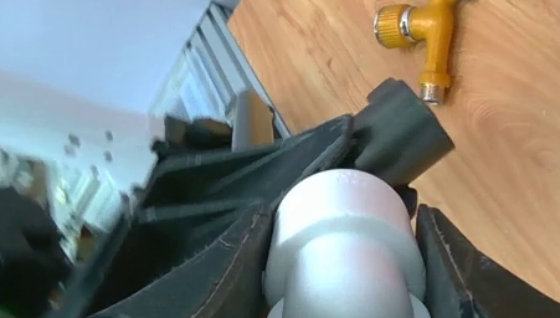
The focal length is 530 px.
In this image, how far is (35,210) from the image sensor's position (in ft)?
0.907

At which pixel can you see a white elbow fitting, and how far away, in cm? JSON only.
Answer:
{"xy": [347, 299], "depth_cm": 9.3}

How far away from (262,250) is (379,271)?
2.6cm

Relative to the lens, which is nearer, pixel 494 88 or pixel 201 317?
pixel 201 317

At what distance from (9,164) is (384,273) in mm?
638

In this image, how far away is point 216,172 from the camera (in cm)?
19.4

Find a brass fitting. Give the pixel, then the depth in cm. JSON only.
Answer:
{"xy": [433, 20], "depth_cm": 43.0}

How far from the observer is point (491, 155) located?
0.395 metres

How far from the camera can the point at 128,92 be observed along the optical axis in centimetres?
82.7

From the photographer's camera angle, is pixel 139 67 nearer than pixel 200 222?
No

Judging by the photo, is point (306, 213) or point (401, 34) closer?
point (306, 213)

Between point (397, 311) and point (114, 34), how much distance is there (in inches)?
28.69

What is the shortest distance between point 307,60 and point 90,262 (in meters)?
0.439

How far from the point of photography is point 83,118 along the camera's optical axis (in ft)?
1.511

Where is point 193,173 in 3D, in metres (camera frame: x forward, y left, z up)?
(0.197, 0.030, -0.005)

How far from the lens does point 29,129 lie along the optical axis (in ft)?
1.465

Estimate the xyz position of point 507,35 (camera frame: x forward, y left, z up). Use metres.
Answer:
(0.399, -0.179, 0.098)

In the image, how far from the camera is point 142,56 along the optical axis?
79.2 centimetres

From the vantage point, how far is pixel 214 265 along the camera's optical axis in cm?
9.8
